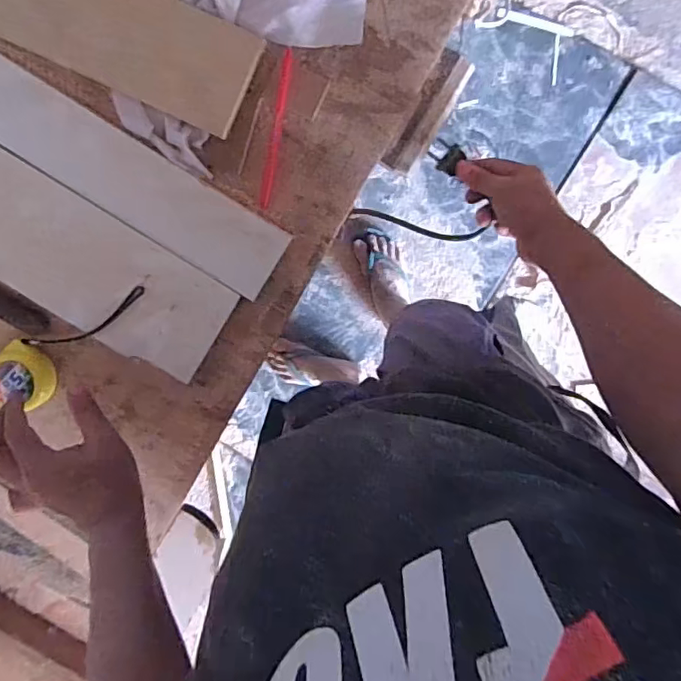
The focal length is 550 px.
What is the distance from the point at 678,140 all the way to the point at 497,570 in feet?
4.443

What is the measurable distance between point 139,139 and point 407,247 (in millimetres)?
889

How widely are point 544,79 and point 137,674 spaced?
1.306 metres

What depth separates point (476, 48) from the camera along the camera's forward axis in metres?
1.198

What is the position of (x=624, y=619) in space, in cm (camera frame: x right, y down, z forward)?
(8.7, 8.3, 18.9)

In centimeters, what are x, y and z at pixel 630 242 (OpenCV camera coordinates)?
(67.8, -24.4, 130.3)

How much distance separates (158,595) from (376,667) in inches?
12.71

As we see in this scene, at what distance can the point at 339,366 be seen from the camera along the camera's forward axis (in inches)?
50.46

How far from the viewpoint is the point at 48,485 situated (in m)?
0.492

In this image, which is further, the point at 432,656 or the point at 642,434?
the point at 642,434

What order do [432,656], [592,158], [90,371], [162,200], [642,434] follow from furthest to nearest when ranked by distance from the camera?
1. [592,158]
2. [90,371]
3. [162,200]
4. [642,434]
5. [432,656]

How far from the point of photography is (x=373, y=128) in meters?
0.515

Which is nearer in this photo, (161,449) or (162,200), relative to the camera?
(162,200)

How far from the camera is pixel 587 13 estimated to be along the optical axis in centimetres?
117.4

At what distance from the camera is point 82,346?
0.590 m

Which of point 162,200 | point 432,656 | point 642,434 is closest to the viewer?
point 432,656

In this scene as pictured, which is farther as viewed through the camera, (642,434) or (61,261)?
(61,261)

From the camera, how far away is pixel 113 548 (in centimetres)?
48.0

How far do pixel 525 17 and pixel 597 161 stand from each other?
368 mm

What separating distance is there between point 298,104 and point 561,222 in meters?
0.275

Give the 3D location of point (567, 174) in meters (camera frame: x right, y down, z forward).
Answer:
(0.531, -0.400, 1.271)

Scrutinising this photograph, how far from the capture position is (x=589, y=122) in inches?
48.30

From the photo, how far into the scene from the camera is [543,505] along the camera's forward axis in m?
0.262
